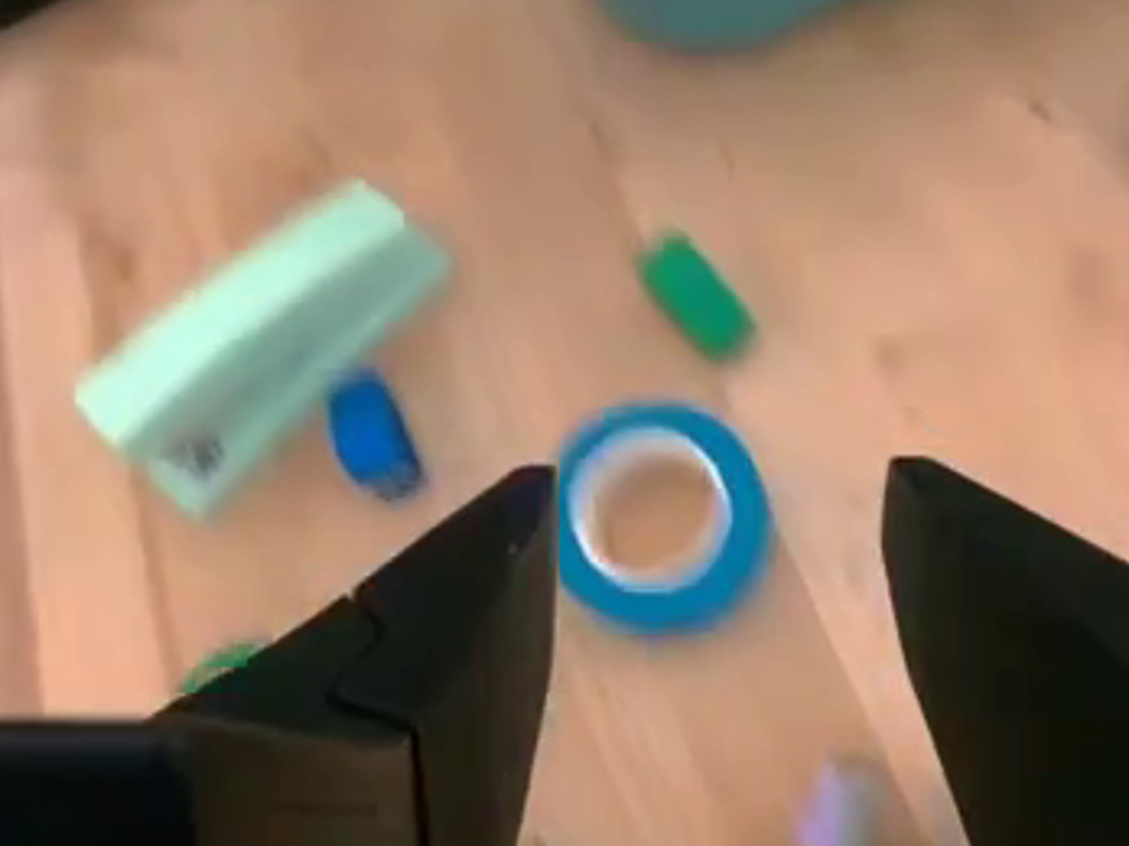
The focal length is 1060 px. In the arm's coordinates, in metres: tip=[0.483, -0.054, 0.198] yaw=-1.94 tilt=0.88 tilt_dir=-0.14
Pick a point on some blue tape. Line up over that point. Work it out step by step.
Blue tape: at (662, 512)
Spot straight below the gripper: (851, 733)
Gap right in the picture ~ -0.048 m
Gap up in the picture ~ 0.061 m
Picture right, in the arm's axes = (cos(yaw), sin(yaw)) = (cos(-1.94), sin(-1.94)) = (-0.361, -0.933)
Picture up, in the arm's axes = (-sin(yaw), cos(yaw)) = (0.933, -0.361)
Move = gap right * picture right + gap up * picture up = -0.048 * (-0.361, -0.933) + 0.061 * (0.933, -0.361) = (0.074, 0.023) m
Target = tip + move = (0.483, -0.054) + (0.074, 0.023) = (0.557, -0.031) m
Length of the move = sqrt(0.074**2 + 0.023**2) = 0.077 m
Lined up before moving (within 0.02 m)? 0.077 >= 0.02, so no
